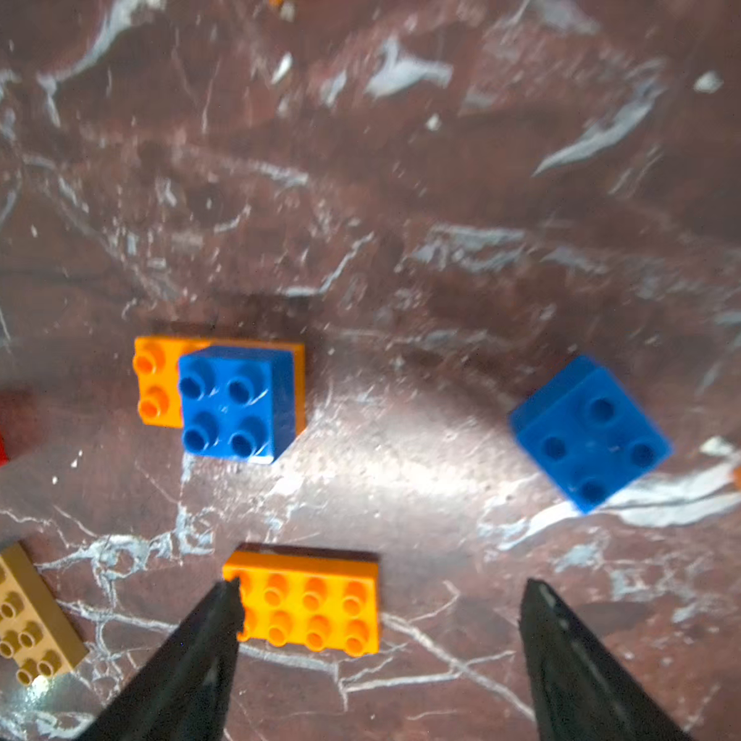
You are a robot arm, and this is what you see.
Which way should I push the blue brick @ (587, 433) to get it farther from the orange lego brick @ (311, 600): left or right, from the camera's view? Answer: right
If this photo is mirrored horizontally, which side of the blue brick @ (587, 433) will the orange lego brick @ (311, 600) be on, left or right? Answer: right
